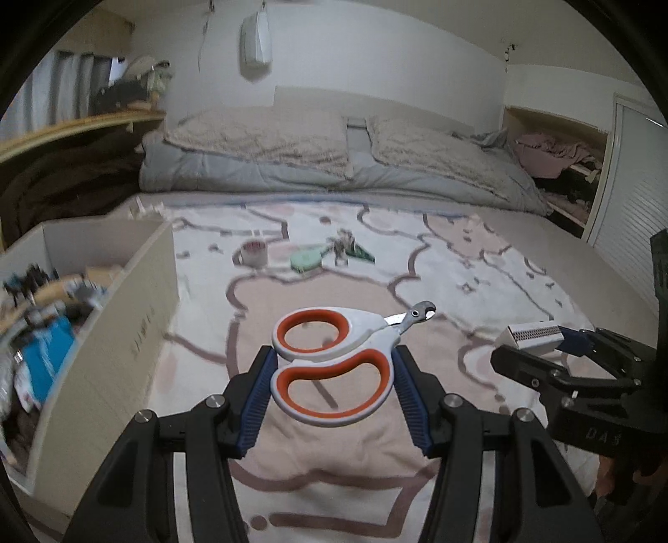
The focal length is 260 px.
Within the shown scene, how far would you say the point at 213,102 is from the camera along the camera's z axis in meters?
0.89

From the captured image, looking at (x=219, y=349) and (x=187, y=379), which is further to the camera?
(x=219, y=349)

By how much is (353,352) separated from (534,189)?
1565 millimetres

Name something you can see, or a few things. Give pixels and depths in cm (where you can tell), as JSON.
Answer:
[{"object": "bed", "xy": [480, 267], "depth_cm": 44.9}, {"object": "box", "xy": [109, 330]}]

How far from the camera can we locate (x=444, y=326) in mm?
300

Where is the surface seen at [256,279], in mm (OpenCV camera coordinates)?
(-108, -11, 359)

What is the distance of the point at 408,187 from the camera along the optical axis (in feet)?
2.93

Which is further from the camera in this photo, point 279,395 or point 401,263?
point 401,263

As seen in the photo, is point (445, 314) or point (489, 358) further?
point (445, 314)

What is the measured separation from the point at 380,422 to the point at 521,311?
315mm

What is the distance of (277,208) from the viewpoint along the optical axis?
540 millimetres

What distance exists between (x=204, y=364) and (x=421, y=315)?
20.4 cm

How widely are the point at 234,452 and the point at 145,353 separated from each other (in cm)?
19.2

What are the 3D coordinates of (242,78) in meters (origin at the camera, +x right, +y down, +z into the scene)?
(-0.416, -0.979, 0.856)

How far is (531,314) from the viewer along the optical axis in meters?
0.33

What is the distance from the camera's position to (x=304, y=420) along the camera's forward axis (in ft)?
0.30

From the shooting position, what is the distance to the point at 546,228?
2.769 feet

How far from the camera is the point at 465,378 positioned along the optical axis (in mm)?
233
